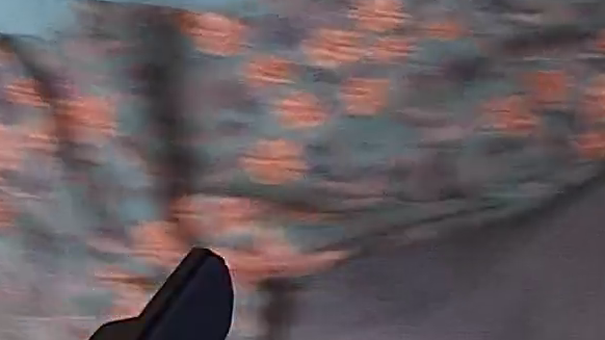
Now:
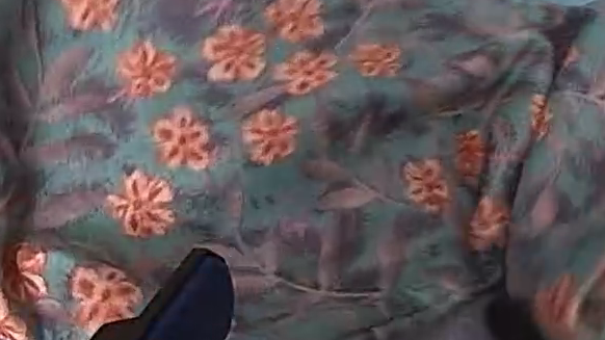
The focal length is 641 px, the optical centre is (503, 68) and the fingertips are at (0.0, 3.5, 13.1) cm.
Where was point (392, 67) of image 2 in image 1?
[463, 31]
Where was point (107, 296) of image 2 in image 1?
[248, 220]
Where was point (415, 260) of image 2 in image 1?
[504, 173]
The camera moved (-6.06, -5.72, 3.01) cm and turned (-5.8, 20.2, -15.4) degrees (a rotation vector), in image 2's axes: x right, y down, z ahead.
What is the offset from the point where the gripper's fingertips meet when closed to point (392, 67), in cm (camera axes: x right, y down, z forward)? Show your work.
In image 1: (463, 31)
Lens distortion: small
Without the rotation = (463, 31) rotated by (5.8, -20.2, 15.4) degrees = (244, -84)
Disparity in y = -84 - 67 = -151 px
Pixels from centre = -84 - 68 = -152 px
Depth = (focal length × move down - pixels from centre × move ahead) / disparity = (641 × (-5.72) - (-152) × 3.01) / (-151) = (-3666.52 - (-457.52)) / (-151) = -3209 / (-151) = 21.3 cm
Right of the camera = (x - centre x) × depth / focal length = (392 - 503) × 21.3 / 641 = -3.7 cm
Down from the camera = (y - centre y) × depth / focal length = (67 - 68) × 21.3 / 641 = 0.0 cm
From the fingertips = (right, down, depth) - fingertips = (-3.7, 0.0, 21.3) - (0.0, 3.5, 13.1) = (-3.7, -3.5, 8.2) cm
Between the fingers? no
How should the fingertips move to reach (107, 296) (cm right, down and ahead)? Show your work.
In image 1: (248, 220)
Lens distortion: too large to triangulate
Depth ≈ 12.1 cm
Right of the camera ≈ -9.2 cm
Down from the camera ≈ 5.3 cm
From the fingertips = (right, down, depth) - fingertips = (-9.2, 5.3, 12.1) - (0.0, 3.5, 13.1) = (-9.2, 1.8, -1.0) cm
Between the fingers? no
